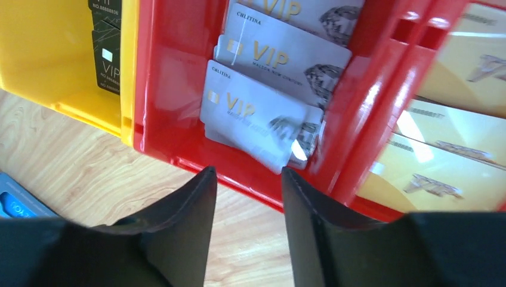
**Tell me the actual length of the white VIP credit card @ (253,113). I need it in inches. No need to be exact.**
roughly 3in

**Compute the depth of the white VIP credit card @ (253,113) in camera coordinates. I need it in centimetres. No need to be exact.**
roughly 20cm

